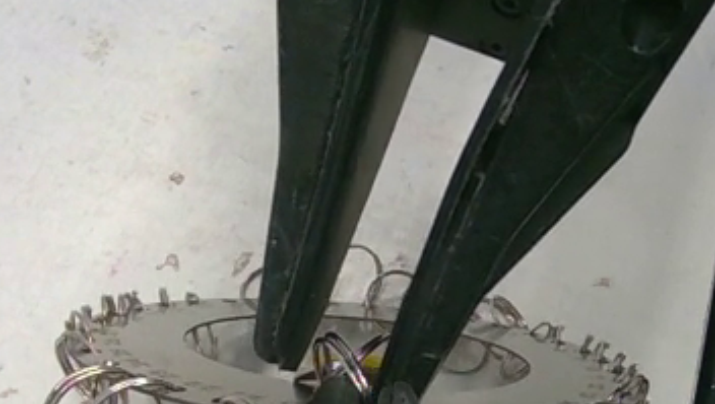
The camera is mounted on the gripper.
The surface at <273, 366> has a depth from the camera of 16 centimetres.
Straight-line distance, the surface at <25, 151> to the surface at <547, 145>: 25 centimetres.
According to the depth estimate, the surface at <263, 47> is 37 centimetres from the camera.
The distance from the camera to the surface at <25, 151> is 33 centimetres.
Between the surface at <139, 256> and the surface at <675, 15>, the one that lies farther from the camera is the surface at <139, 256>.
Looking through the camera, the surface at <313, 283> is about 15 centimetres away.
